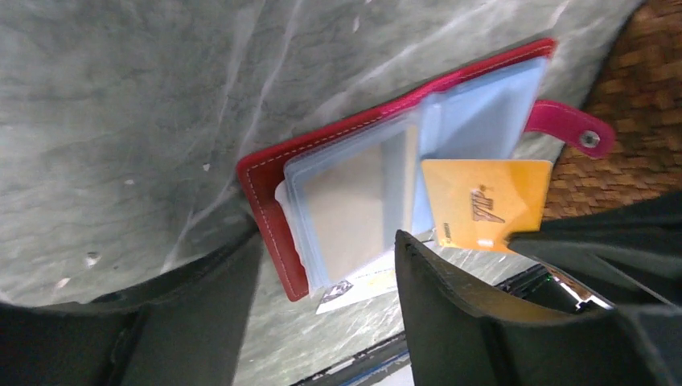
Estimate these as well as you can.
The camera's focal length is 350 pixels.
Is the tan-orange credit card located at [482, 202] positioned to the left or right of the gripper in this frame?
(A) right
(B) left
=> A
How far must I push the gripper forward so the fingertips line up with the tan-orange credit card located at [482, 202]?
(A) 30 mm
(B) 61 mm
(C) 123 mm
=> A
